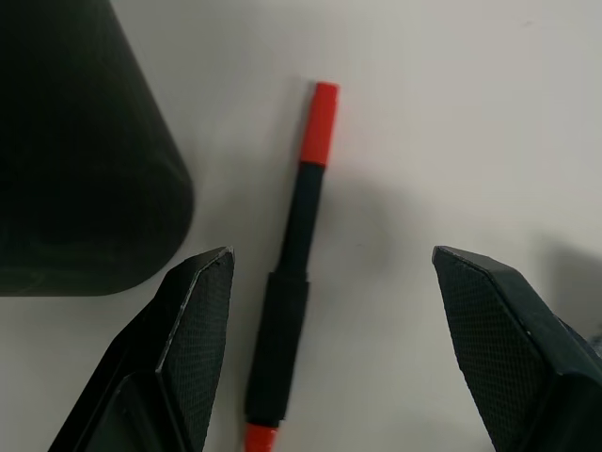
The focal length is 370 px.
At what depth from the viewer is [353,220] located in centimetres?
13.3

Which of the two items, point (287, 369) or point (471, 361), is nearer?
point (471, 361)

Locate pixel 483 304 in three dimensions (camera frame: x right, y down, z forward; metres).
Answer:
(0.037, 0.016, 0.075)

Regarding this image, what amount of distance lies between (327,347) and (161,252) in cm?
6.2

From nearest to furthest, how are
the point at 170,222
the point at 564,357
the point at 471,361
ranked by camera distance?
the point at 564,357
the point at 471,361
the point at 170,222

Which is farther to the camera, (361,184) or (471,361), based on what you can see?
(361,184)

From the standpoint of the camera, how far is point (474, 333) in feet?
0.258

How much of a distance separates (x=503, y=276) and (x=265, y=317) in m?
0.070

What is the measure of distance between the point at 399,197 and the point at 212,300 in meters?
0.079

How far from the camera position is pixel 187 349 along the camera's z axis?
0.222ft

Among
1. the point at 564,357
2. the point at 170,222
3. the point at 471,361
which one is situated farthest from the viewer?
the point at 170,222

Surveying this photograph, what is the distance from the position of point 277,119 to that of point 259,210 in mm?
37

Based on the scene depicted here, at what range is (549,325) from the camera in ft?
0.207

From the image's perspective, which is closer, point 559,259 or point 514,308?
point 514,308

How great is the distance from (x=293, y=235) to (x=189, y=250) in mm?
37

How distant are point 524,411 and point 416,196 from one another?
85 mm

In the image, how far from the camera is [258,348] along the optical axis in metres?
0.116

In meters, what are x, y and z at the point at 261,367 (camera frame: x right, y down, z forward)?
(-0.012, 0.043, 0.115)

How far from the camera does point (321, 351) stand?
0.396 ft

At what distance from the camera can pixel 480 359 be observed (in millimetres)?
76

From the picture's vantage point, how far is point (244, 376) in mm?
120

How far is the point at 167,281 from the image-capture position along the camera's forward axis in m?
0.076

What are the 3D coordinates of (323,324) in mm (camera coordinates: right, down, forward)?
(7, 32, 123)
